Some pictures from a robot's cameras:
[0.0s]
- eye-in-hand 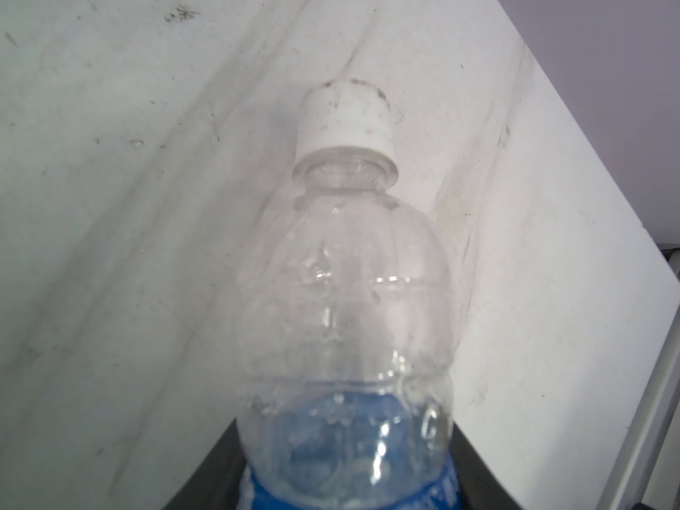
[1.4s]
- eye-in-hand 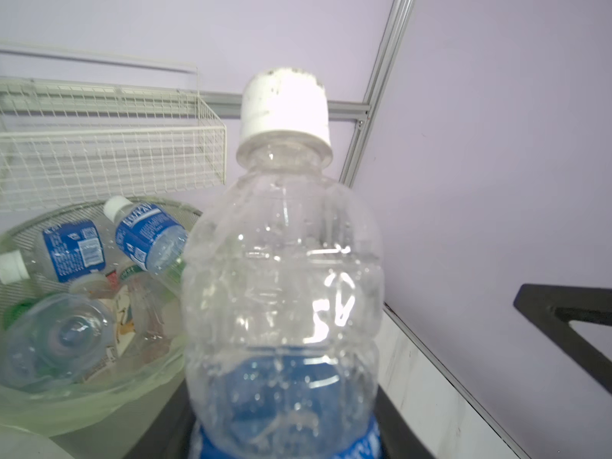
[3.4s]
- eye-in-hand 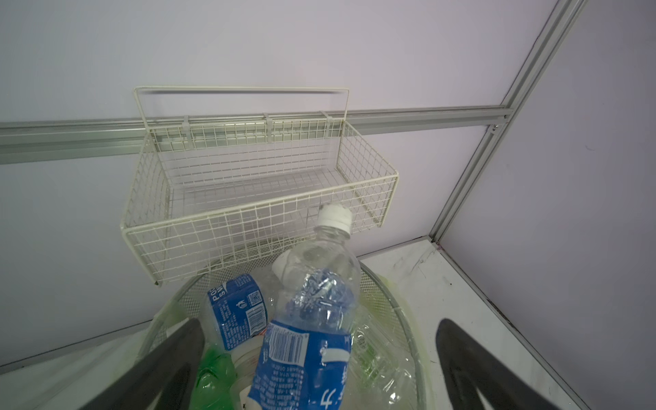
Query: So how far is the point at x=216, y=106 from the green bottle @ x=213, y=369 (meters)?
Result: A string stretched from the point at x=216, y=106 to the green bottle @ x=213, y=369 would measure 0.292 m.
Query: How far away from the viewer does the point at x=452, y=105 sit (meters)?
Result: The distance from the camera to the point at x=452, y=105 is 0.477 m.
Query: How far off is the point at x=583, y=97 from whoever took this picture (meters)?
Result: The depth of the point at x=583, y=97 is 0.436 m.
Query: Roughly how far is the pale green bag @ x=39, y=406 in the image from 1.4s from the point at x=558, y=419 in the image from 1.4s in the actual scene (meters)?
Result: The pale green bag @ x=39, y=406 in the image from 1.4s and the point at x=558, y=419 in the image from 1.4s are 0.749 m apart.
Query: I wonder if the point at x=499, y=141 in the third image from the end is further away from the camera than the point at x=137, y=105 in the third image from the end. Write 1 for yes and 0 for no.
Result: 1
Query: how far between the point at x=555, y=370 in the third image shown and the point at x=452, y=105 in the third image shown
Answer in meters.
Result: The estimated distance from the point at x=452, y=105 in the third image shown to the point at x=555, y=370 in the third image shown is 0.633 m.
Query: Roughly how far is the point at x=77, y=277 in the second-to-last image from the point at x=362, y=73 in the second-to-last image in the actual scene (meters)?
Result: The distance separating the point at x=77, y=277 in the second-to-last image and the point at x=362, y=73 in the second-to-last image is roughly 0.670 m.
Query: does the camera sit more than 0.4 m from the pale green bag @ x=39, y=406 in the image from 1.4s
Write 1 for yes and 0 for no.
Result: 0
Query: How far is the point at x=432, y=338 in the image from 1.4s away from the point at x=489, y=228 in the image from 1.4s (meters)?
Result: A straight line from the point at x=432, y=338 in the image from 1.4s to the point at x=489, y=228 in the image from 1.4s would be 0.296 m long.
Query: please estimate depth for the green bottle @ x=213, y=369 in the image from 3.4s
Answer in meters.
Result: From the lens, the green bottle @ x=213, y=369 in the image from 3.4s is about 0.248 m away.
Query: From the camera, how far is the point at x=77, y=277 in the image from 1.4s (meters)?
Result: The point at x=77, y=277 in the image from 1.4s appears at a camera distance of 0.281 m.
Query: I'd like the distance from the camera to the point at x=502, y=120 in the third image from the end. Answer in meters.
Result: The depth of the point at x=502, y=120 in the third image from the end is 0.173 m.
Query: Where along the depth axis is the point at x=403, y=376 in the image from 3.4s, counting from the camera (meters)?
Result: The z-distance from the camera to the point at x=403, y=376 in the image from 3.4s is 0.216 m.
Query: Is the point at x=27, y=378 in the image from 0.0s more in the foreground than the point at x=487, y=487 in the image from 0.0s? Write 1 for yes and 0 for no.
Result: 0
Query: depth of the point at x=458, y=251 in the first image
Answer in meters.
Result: The point at x=458, y=251 in the first image lies at roughly 0.146 m from the camera.
